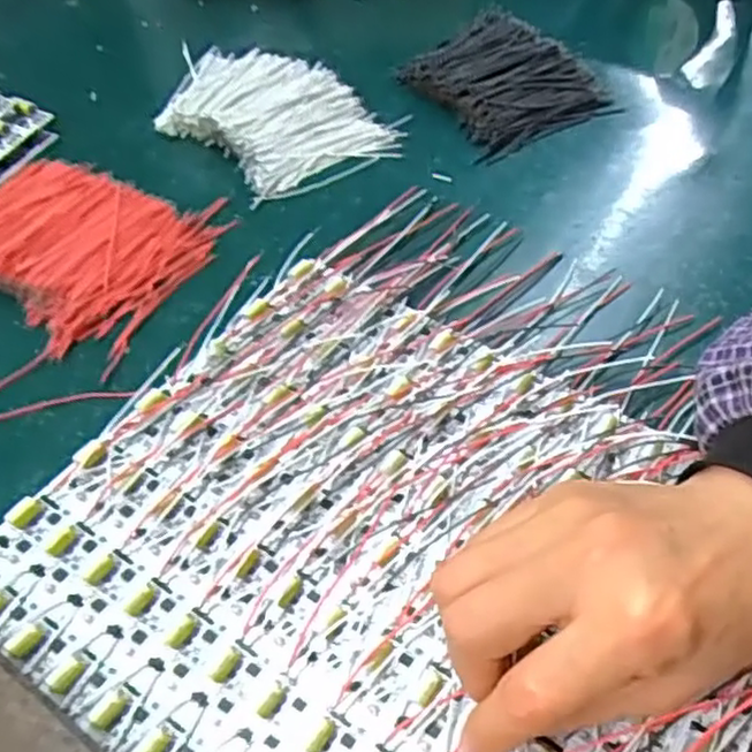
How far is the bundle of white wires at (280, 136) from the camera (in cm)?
47.6
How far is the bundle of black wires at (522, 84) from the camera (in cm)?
49.4
